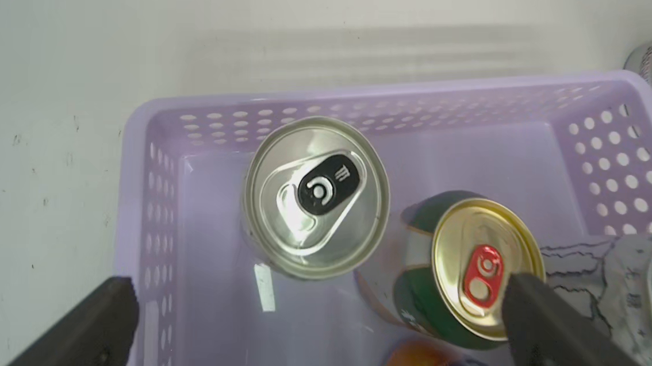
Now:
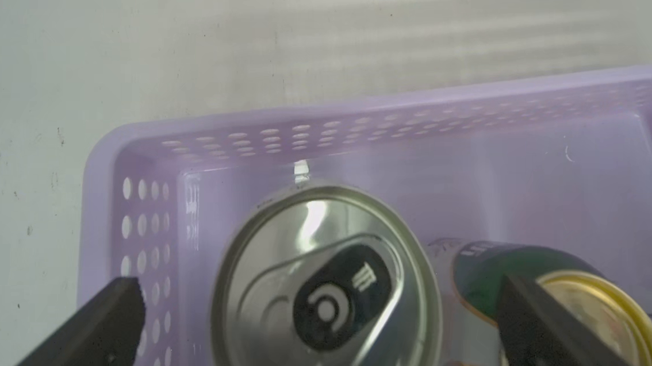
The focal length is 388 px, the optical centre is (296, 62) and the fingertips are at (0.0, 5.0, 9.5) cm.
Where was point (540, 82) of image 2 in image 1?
[470, 83]
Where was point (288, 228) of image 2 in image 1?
[293, 143]
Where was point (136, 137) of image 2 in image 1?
[164, 108]
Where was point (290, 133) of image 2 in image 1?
[280, 116]
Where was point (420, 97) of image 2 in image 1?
[380, 90]
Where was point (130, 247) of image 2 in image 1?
[153, 198]
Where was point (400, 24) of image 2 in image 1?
[366, 46]
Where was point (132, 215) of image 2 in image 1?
[154, 173]
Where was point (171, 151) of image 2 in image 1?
[183, 128]
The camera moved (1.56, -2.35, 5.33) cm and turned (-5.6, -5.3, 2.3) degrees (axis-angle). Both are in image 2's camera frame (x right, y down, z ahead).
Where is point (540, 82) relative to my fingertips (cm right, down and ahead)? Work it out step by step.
Same point in image 1: (470, 83)
Lens distortion: small
Corrected for the turn = (470, 83) rotated by (5.6, 5.3, -2.3) degrees = (515, 37)
Parallax in y = 37 - 82 = -45 px
Pixels from centre = 37 - 62 = -25 px
Depth = (focal length * move down - pixels from centre * move ahead) / parallax = (388 * (-2.35) - (-25) * 5.33) / (-45) = (-911.8 - (-133.25)) / (-45) = -778.55 / (-45) = 17.3 cm
Right of the camera = (x - centre x) * depth / focal length = (540 - 296) * 17.3 / 388 = 10.9 cm
Down from the camera = (y - centre y) * depth / focal length = (82 - 62) * 17.3 / 388 = 0.9 cm
Offset = (right, down, depth) - fingertips = (10.9, 0.9, 17.3) - (0.0, 5.0, 9.5) = (10.9, -4.1, 7.8) cm
Between the fingers? no
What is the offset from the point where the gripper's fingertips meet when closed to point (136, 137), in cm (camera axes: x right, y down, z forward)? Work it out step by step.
Same point in image 1: (164, 108)
Lens distortion: small
Corrected for the turn = (164, 108) rotated by (5.6, 5.3, -2.3) degrees = (205, 74)
Parallax in x = 205 - 136 = 69 px
Pixels from centre = 205 - 296 = -91 px
Depth = (focal length * move right - pixels from centre * move ahead) / parallax = (388 * 1.56 - (-91) * 5.33) / 69 = (605.28 - (-485.03)) / 69 = 1090.31 / 69 = 15.8 cm
Right of the camera ≈ -6.6 cm
Down from the camera ≈ 2.9 cm
Offset = (right, down, depth) - fingertips = (-6.6, 2.9, 15.8) - (0.0, 5.0, 9.5) = (-6.6, -2.1, 6.3) cm
Between the fingers? no
